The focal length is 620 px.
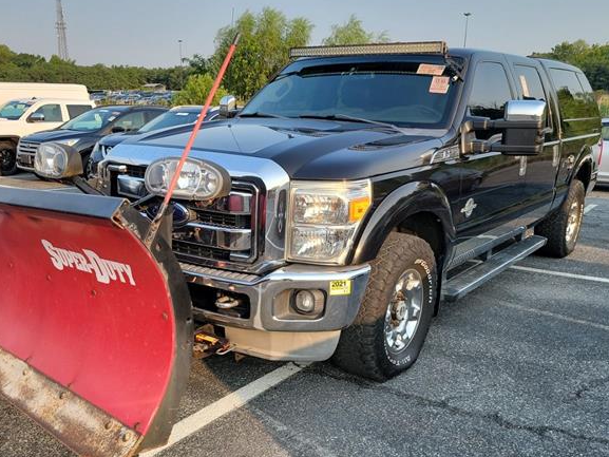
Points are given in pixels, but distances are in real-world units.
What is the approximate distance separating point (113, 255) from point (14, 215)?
74 centimetres

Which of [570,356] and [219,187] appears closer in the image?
[219,187]

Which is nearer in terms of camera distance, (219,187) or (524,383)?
(219,187)

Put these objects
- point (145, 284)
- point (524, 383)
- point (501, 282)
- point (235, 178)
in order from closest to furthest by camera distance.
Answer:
point (145, 284), point (235, 178), point (524, 383), point (501, 282)

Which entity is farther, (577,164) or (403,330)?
(577,164)

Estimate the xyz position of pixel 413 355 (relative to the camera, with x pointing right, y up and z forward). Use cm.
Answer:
(69, -81, 395)

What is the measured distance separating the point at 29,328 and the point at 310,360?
153 cm

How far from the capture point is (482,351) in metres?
4.39

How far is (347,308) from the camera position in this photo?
10.4 feet

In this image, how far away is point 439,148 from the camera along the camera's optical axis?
398 cm

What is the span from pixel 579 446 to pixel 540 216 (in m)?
3.50

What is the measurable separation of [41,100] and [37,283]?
43.5 feet

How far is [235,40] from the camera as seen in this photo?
2605mm

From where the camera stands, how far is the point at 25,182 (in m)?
13.1

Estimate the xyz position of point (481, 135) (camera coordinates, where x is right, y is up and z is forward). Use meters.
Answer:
(1.26, 0.66, 4.52)

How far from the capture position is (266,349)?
321cm

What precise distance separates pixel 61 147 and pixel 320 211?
1.58 metres

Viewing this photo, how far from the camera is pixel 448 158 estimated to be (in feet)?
13.4

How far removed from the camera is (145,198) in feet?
9.38

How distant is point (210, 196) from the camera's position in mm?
2945

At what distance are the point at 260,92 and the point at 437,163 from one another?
197 cm

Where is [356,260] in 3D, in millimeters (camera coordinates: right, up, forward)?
(268, -167, 3236)

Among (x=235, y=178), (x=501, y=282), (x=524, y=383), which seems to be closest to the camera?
(x=235, y=178)
